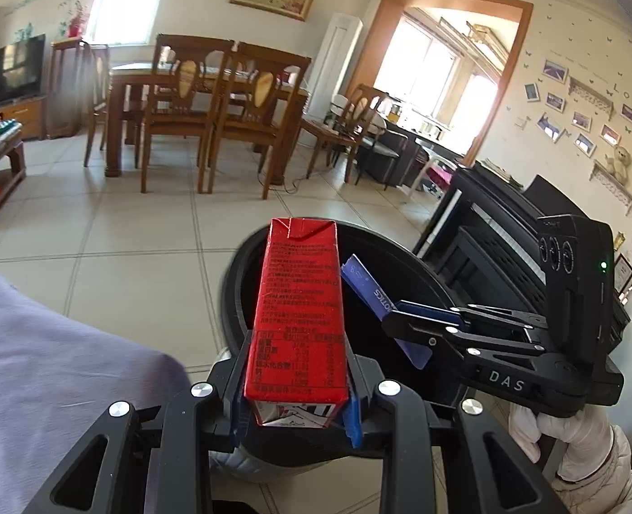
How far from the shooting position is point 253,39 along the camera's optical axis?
96.42 inches

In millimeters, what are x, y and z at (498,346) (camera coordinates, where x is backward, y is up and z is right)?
(-128, -49, 105)

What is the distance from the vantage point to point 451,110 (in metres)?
3.907

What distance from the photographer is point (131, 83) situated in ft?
3.675

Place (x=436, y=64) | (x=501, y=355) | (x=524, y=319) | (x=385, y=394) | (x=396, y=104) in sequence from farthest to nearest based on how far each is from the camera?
(x=436, y=64) → (x=396, y=104) → (x=524, y=319) → (x=501, y=355) → (x=385, y=394)

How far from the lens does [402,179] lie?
318.5cm

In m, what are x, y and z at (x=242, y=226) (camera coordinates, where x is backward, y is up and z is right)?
(-1.487, 0.170, -0.401)

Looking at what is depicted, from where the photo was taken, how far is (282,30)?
249.5 cm

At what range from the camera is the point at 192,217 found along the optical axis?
1397 mm

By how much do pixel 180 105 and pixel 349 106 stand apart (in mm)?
1830

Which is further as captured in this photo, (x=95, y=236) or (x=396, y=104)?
(x=396, y=104)

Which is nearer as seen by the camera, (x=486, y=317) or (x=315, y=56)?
(x=486, y=317)

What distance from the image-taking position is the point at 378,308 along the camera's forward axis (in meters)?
0.188

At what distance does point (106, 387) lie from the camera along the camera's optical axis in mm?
112

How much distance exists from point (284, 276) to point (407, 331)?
104 millimetres

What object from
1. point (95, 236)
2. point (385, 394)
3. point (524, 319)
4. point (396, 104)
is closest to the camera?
point (385, 394)

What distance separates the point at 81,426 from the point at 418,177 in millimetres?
3362

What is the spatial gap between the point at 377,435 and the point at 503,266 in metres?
1.447

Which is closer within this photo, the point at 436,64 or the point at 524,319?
the point at 524,319

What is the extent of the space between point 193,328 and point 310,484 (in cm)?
65.2

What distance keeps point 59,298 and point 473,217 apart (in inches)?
87.44

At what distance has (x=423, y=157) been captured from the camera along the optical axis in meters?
3.158

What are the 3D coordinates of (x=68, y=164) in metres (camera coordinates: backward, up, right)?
(-1.405, 0.744, -1.849)
